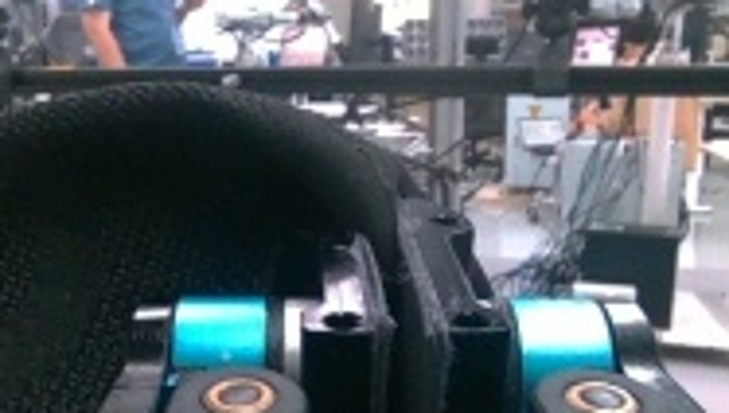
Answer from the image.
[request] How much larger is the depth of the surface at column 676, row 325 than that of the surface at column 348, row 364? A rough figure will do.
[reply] 118 inches
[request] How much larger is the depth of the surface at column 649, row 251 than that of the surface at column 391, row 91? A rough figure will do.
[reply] 71 inches
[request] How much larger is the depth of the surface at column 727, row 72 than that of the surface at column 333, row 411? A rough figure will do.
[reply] 40 inches
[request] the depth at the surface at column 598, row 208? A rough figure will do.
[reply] 126 inches
